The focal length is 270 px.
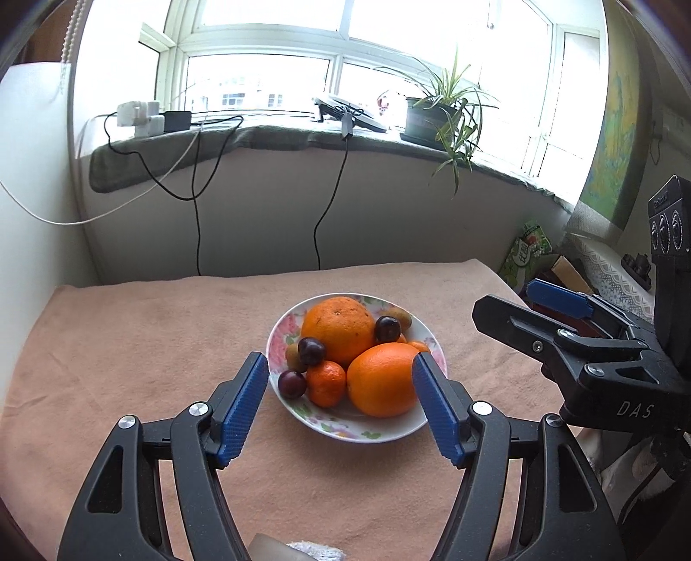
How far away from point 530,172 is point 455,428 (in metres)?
2.274

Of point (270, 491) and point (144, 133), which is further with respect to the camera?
point (144, 133)

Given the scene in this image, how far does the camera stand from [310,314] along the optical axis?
25.5cm

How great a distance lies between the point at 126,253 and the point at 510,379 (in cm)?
68.2

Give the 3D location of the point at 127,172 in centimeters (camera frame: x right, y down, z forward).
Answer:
(-37.0, -19.9, 31.7)

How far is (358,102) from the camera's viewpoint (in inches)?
41.02

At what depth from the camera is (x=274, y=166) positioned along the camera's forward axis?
0.413 m

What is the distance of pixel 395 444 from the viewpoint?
8.00 inches

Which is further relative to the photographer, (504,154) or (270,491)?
(504,154)

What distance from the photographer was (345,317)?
0.241 meters

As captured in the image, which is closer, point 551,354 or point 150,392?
point 551,354

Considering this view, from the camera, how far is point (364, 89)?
1.007m

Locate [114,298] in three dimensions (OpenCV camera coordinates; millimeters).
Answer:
(-322, 17, 277)

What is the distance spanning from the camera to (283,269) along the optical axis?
1.770 feet

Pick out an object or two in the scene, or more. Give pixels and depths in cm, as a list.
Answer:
- floral plate [368, 431]: 19.3 cm
- smooth orange [381, 379]: 19.4 cm
- pink towel [150, 344]: 24.1 cm
- big rough orange [336, 330]: 23.3 cm

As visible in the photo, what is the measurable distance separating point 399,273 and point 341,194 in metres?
0.190

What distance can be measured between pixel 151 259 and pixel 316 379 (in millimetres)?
437

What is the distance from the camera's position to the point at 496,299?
106 mm
